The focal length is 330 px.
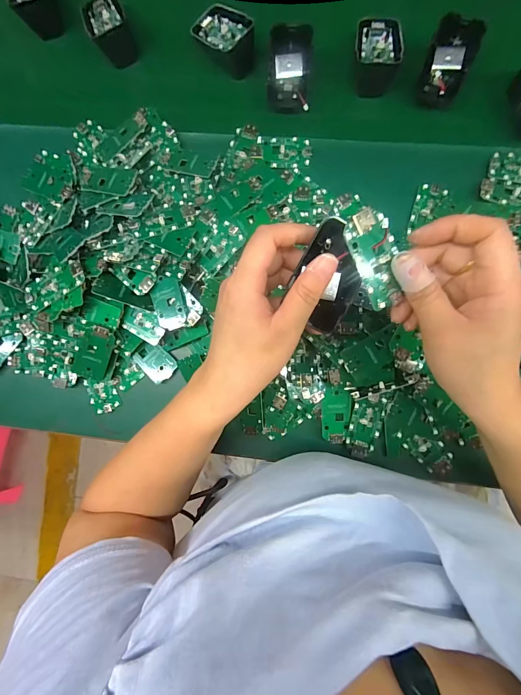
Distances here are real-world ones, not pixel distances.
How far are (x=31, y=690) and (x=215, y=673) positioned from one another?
0.08 metres

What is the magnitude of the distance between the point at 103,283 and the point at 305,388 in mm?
223

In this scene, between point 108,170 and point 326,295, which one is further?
point 108,170

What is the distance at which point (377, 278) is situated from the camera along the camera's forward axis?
21.8 centimetres

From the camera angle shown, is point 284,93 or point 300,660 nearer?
point 300,660

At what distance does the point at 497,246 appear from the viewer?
0.599 feet

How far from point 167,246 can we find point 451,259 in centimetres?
24.4

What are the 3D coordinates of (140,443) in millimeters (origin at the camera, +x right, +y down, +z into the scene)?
(-96, 76, 262)

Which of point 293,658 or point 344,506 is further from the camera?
point 344,506

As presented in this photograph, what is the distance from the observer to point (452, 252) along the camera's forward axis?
0.21 metres

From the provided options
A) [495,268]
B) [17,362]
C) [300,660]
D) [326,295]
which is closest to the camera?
[300,660]

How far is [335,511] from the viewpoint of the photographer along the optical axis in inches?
7.75

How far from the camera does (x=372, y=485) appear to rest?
0.23 m

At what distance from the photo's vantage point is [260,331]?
0.20m

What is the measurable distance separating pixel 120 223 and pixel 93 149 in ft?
0.38

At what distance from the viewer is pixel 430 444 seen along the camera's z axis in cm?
33.1

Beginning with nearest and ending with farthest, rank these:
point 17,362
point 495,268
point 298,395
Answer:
point 495,268 → point 298,395 → point 17,362

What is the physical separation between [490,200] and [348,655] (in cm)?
38.3

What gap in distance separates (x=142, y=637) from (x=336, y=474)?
137 millimetres

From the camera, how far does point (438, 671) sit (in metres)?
0.14

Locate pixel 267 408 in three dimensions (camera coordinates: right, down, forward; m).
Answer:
(0.007, 0.063, 0.338)

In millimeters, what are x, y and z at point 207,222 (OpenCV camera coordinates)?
(-52, -124, 328)

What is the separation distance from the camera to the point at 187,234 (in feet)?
1.07
